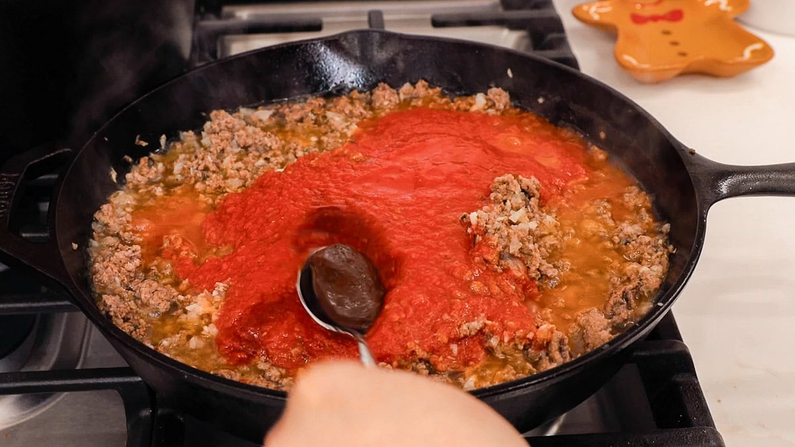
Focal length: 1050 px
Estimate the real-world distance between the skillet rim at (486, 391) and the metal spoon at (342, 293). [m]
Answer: 0.096
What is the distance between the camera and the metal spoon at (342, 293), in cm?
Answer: 48.5
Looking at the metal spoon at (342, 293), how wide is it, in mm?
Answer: 37
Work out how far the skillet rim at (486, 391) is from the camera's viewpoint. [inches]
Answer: 16.5
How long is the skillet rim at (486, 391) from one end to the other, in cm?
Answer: 26.7
